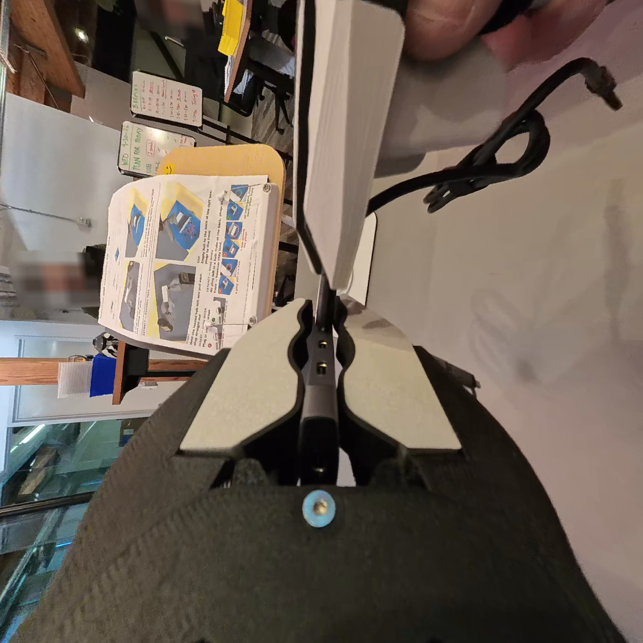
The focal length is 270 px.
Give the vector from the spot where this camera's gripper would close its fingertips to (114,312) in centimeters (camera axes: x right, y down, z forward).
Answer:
(-41.3, -0.7, 39.6)

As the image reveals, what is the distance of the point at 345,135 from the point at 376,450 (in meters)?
0.078

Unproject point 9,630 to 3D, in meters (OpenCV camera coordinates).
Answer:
(-4.230, 4.189, 3.658)

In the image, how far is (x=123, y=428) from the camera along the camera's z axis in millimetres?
4326

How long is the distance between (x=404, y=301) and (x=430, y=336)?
0.217ft

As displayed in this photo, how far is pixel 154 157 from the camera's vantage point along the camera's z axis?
1.312 meters

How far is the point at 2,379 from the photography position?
1976 mm

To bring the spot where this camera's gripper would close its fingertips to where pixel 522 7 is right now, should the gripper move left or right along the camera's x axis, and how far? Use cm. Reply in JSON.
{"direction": "right", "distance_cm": 5.4}

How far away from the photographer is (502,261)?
26.7cm

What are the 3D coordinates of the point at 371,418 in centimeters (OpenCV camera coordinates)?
(1.3, 2.5, 6.9)

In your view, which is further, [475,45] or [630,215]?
[630,215]

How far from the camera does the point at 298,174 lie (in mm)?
110

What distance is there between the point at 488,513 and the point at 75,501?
199.1 cm

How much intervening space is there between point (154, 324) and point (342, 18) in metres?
0.493

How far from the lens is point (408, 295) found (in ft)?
1.217

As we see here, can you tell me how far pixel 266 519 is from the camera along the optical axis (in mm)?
48

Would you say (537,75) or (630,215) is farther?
(537,75)

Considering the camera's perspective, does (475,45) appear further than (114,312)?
No

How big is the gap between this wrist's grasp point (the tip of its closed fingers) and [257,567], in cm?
11.2

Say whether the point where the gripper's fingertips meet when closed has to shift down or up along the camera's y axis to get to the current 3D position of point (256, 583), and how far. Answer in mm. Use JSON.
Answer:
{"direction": "down", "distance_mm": 50}

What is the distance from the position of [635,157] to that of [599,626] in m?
0.289

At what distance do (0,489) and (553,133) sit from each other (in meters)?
5.058

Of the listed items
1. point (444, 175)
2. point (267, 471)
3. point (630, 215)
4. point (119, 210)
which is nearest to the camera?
point (267, 471)

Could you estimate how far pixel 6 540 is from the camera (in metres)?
2.769

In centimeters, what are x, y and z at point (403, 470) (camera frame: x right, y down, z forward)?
(1.8, 3.3, 6.0)

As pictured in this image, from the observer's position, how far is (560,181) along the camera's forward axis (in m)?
0.230

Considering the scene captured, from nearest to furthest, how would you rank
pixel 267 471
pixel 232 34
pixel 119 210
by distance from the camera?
pixel 267 471 → pixel 119 210 → pixel 232 34
